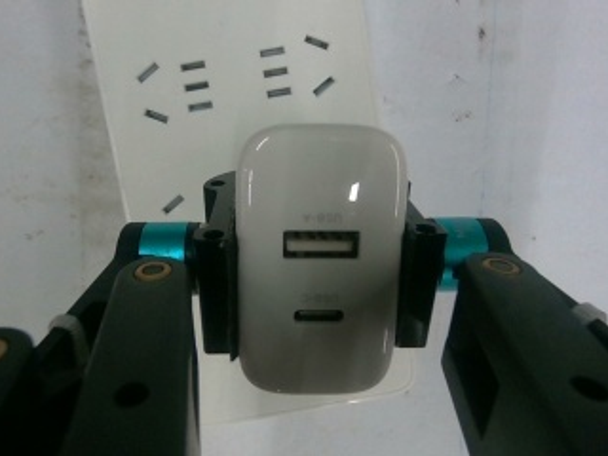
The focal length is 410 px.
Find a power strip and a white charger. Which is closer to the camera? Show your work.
Power strip: at (234, 73), depth ≈ 13.0 cm
White charger: at (320, 272), depth ≈ 9.0 cm
Depths: 9.0 < 13.0
Closer to the camera: white charger
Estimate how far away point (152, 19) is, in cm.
12.9
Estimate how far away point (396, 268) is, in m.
0.090
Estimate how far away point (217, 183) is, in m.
0.125
